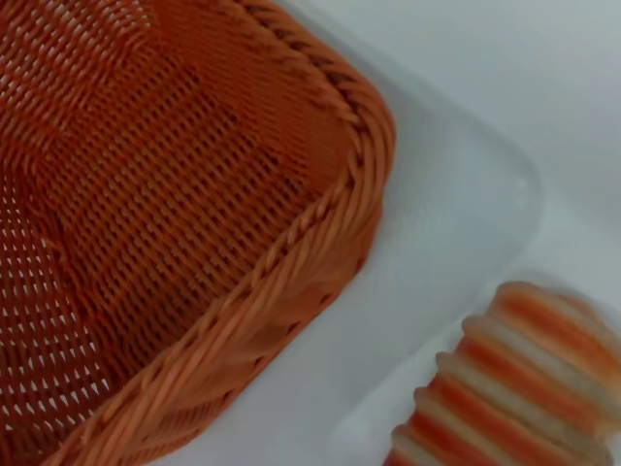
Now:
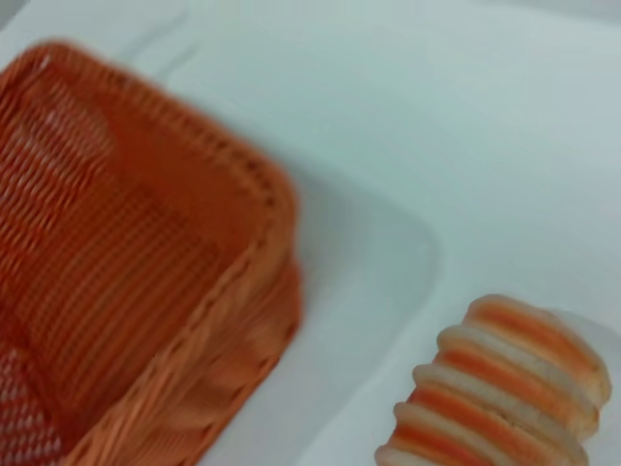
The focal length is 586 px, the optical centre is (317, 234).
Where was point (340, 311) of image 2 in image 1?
[404, 251]
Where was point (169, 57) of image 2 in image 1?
out of view
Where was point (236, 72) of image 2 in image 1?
out of view
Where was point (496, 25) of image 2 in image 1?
out of view
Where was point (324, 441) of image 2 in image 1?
[376, 393]
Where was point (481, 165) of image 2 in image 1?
[597, 96]
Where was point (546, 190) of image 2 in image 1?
out of view
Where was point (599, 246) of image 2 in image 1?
out of view
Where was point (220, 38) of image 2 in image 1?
out of view
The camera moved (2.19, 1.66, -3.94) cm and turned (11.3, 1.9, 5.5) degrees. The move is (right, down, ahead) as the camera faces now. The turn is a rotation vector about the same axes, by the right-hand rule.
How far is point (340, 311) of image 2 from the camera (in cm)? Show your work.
Same point in image 1: (404, 251)
Lens distortion: small
Without the rotation = (404, 251) rotated by (-11.3, -1.9, -5.5) degrees = (393, 361)
Disparity in x = 393 - 340 = 53 px
Pixels from centre = 393 - 317 = 76 px
Depth = (focal length * move right - pixels from centre * move ahead) / disparity = (586 * 2.19 - 76 * (-3.94)) / 53 = (1283.34 - (-299.44)) / 53 = 1582.78 / 53 = 29.9 cm
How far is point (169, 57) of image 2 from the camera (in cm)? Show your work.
Same point in image 1: out of view, so can't triangulate
Depth ~ 45.4 cm
